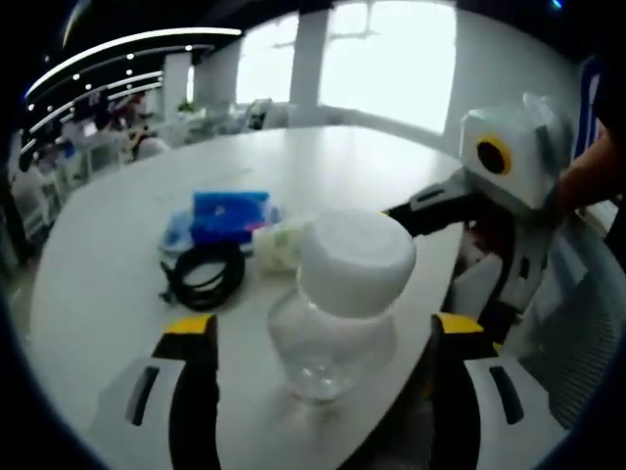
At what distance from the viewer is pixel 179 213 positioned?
299 millimetres

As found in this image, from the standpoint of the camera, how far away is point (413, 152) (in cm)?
114.2

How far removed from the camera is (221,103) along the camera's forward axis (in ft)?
7.940

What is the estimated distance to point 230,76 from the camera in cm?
338.1

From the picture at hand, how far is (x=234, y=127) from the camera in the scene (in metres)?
2.204

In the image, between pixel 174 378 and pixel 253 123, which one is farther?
pixel 253 123

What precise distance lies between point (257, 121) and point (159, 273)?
2402 mm

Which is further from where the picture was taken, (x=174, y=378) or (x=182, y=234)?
(x=182, y=234)

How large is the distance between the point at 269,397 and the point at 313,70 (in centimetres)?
325.7

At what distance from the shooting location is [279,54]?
2.562 meters

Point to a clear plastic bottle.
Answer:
(328,338)

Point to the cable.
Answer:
(207, 274)

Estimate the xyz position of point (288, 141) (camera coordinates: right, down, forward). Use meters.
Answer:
(-0.160, -0.429, 0.924)

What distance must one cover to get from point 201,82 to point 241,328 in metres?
6.325

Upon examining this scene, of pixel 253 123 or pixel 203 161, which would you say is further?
pixel 253 123

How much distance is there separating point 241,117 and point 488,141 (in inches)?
121.89

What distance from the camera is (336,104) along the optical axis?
2.380 metres

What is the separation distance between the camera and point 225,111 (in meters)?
2.306

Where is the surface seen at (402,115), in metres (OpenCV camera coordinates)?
(0.908, -1.300, 1.945)
